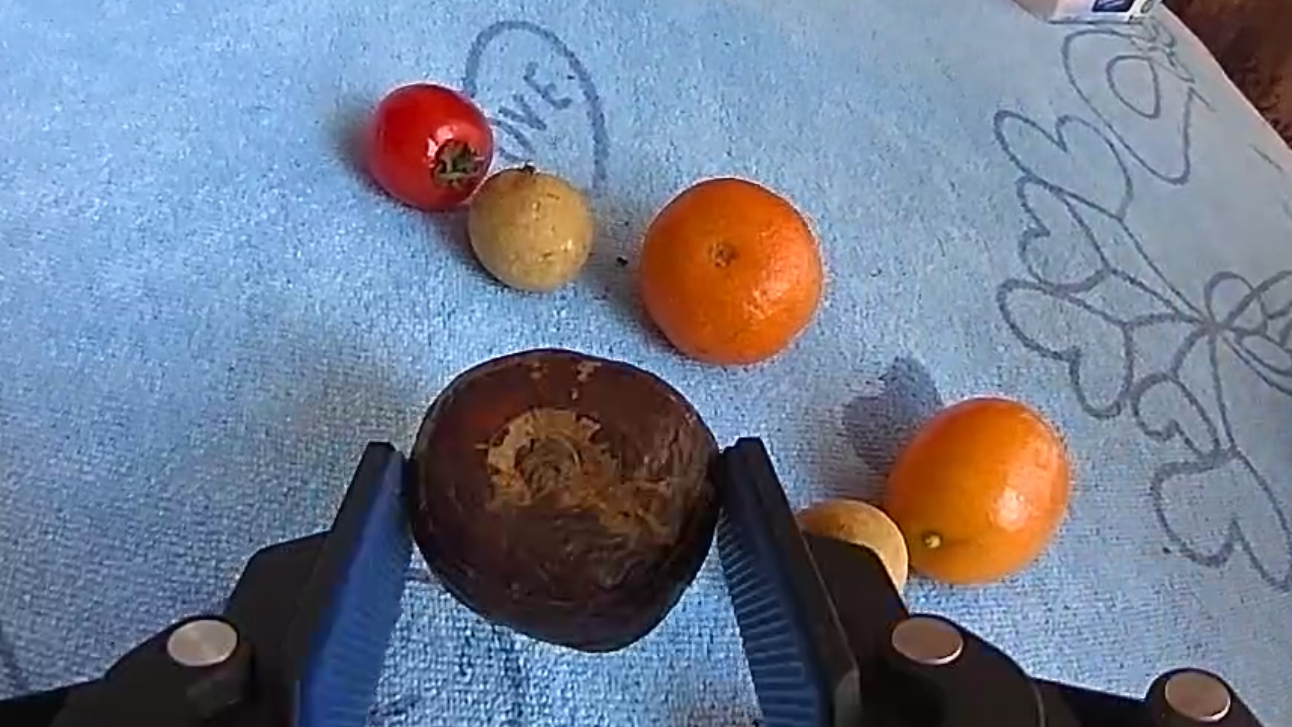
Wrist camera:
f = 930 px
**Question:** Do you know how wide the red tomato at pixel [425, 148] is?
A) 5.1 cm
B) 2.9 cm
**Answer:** B)

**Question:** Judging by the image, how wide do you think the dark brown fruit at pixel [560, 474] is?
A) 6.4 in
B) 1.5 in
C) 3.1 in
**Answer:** B)

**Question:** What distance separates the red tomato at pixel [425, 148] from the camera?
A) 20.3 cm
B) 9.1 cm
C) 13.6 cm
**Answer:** A)

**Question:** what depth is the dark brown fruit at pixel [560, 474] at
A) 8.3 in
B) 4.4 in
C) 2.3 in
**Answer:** B)

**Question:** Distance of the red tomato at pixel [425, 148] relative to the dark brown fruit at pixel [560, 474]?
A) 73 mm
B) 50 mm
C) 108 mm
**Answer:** C)

